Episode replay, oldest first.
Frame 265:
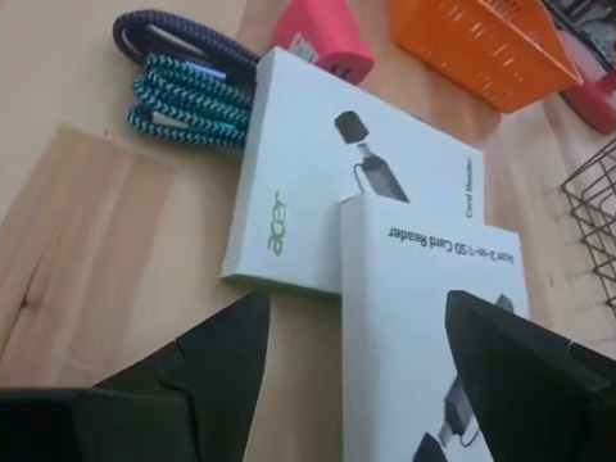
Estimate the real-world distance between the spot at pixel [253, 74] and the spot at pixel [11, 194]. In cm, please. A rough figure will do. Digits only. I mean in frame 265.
9

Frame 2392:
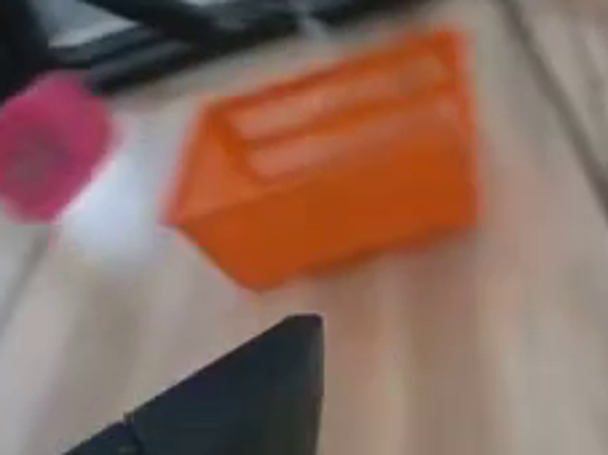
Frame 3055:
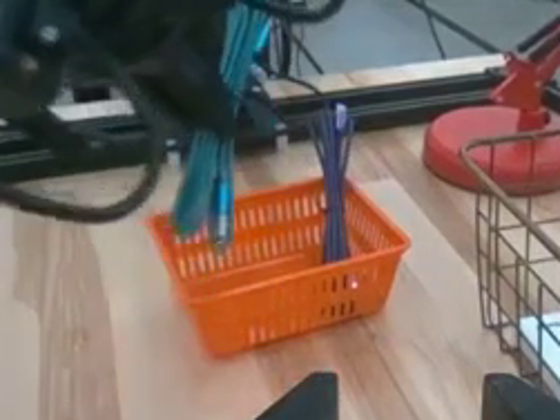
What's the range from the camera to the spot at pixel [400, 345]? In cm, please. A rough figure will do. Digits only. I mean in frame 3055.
47

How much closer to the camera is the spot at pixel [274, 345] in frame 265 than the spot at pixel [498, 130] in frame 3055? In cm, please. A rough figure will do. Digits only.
55

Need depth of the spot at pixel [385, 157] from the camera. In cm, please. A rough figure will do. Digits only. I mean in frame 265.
17

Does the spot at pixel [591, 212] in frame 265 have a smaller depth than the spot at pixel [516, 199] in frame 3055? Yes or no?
yes

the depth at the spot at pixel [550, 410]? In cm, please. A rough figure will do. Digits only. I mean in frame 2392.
31

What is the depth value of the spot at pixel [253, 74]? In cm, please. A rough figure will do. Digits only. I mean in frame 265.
16

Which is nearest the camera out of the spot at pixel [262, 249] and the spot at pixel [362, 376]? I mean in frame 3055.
spot at pixel [362, 376]

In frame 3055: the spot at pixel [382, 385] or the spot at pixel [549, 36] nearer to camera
spot at pixel [382, 385]

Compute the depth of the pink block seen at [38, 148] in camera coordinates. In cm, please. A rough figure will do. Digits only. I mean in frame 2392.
28

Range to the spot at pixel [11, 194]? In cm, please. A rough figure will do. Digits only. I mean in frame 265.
12

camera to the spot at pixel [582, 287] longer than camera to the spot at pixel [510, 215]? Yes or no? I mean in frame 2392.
no

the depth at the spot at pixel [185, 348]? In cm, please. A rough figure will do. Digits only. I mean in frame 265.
7

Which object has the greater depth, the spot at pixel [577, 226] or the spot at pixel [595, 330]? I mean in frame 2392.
spot at pixel [577, 226]

